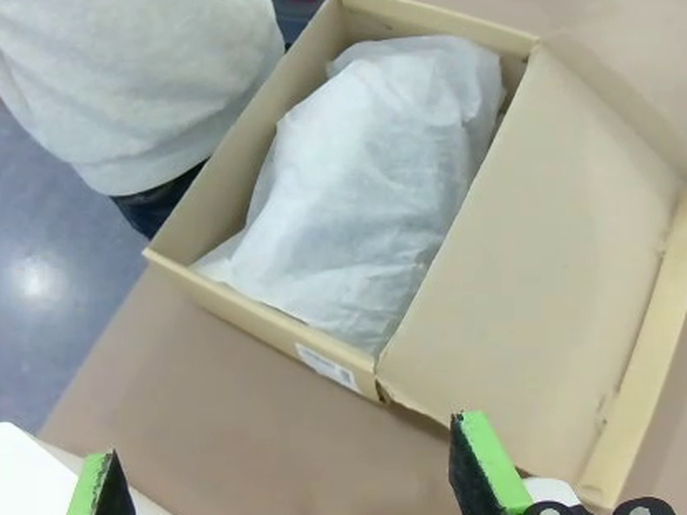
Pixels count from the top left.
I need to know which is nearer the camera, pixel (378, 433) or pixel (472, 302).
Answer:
pixel (472, 302)
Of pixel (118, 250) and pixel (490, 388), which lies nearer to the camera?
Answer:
pixel (490, 388)
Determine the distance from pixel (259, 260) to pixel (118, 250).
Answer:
1465mm
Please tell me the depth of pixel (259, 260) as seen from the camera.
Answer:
475mm
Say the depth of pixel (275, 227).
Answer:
475mm
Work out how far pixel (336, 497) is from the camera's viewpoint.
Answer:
478mm
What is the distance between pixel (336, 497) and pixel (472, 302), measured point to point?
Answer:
201mm
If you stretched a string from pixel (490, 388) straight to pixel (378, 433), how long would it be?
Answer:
120mm
